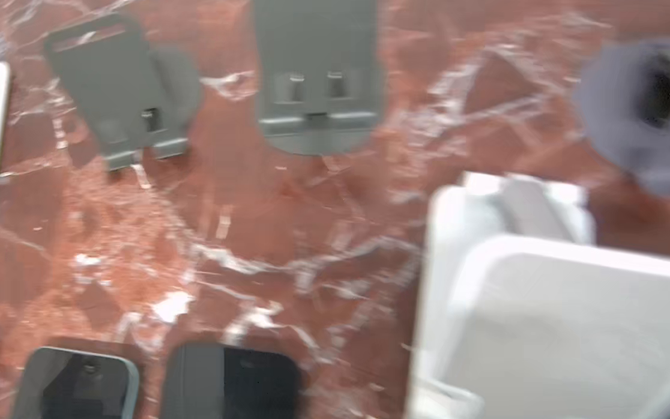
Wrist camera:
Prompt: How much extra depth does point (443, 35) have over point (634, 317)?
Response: Approximately 6.0 inches.

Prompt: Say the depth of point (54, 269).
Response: Approximately 8.6 inches.

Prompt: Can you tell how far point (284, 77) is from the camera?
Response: Approximately 8.1 inches.

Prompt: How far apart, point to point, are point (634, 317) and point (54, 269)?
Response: Approximately 10.5 inches.

